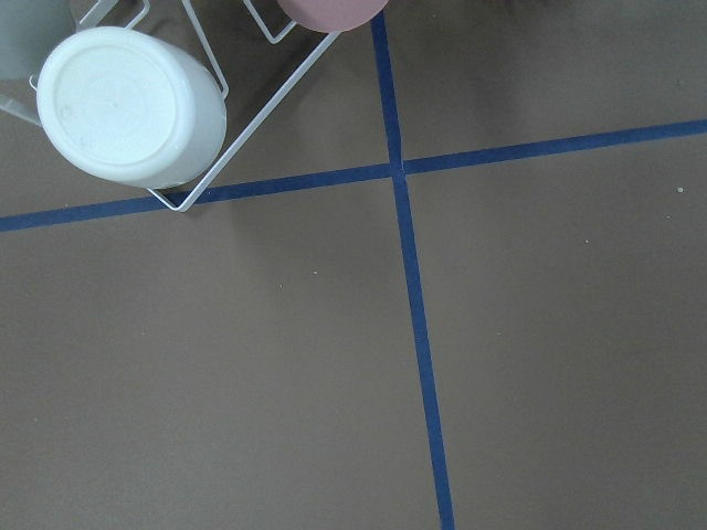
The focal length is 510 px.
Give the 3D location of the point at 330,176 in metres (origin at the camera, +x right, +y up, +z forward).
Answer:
(-0.016, 0.064, 0.356)

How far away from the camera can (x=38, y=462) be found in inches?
14.12

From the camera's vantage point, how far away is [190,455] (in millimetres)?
361

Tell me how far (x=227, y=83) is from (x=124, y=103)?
16.7cm

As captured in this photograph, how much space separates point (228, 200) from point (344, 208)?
0.080 m

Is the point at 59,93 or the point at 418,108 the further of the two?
the point at 418,108

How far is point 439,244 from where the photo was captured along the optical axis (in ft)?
1.181

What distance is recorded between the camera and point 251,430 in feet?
1.187

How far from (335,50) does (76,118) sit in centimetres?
20.7

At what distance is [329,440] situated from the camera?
1.193 feet

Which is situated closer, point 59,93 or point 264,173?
point 59,93

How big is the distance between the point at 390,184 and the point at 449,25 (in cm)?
11.6

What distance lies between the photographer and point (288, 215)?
0.356 metres

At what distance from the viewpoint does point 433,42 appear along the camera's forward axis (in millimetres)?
354

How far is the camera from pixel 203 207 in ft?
1.162

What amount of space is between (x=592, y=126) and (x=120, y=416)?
0.387 m

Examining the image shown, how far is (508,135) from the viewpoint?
35.8 centimetres

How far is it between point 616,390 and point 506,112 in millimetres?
213

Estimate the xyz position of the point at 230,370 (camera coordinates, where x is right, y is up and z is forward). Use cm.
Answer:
(-8.6, -7.2, 36.0)

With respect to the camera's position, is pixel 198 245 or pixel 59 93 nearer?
pixel 59 93

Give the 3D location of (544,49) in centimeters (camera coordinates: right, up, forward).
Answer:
(13.2, 15.2, 35.6)
